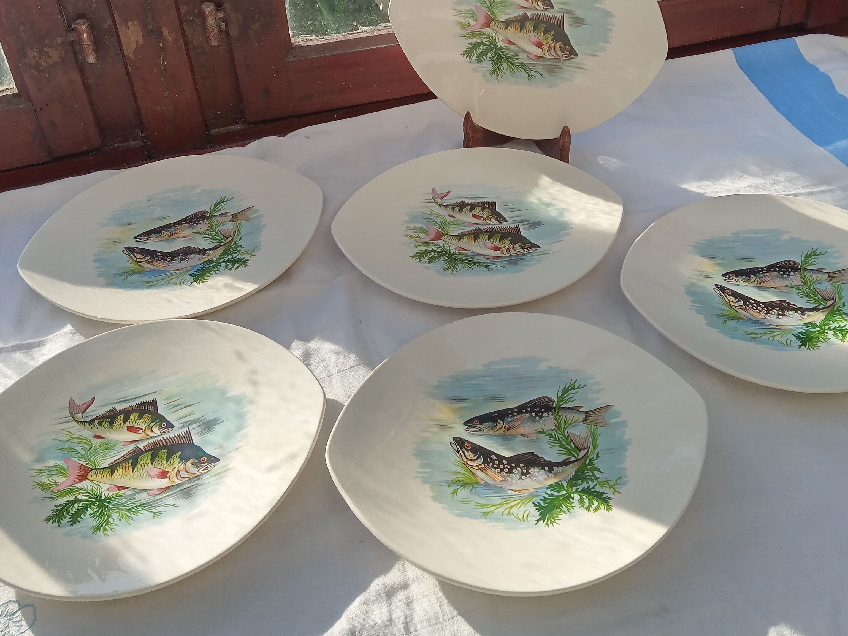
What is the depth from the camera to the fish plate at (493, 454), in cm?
60.1
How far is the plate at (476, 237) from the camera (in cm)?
78.0
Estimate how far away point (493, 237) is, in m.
0.770
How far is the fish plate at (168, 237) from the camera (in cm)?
77.8
